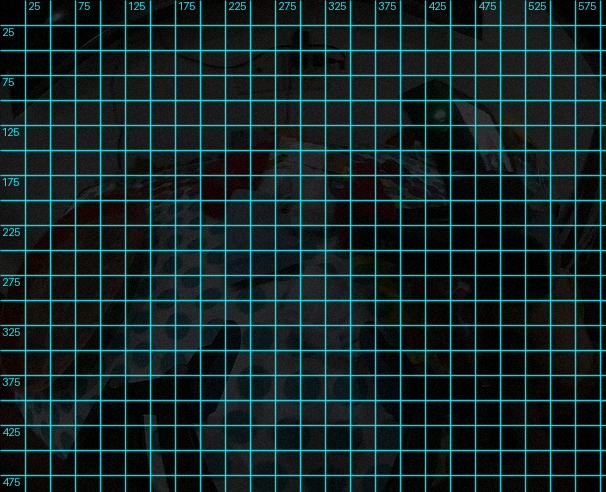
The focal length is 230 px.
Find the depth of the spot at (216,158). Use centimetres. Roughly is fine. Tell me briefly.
Maybe 39 cm.
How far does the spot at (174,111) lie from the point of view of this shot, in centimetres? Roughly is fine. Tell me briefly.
Looks like 33 cm.
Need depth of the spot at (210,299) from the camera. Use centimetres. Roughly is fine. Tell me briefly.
Roughly 19 cm from the viewpoint.
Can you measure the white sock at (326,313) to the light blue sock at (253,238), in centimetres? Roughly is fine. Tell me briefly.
Best guess: 10 cm.
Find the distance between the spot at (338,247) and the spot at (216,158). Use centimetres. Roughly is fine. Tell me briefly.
Estimated: 32 cm.
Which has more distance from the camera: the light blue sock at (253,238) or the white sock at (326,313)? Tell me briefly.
the light blue sock
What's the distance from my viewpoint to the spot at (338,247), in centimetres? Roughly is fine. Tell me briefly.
Its depth is about 23 cm.
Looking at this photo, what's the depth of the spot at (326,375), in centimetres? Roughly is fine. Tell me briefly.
Roughly 15 cm.
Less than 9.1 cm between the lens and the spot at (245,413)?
No
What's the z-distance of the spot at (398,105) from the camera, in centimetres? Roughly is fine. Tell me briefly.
The spot at (398,105) sits about 37 cm away.
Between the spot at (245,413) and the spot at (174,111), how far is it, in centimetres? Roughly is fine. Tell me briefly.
48 cm
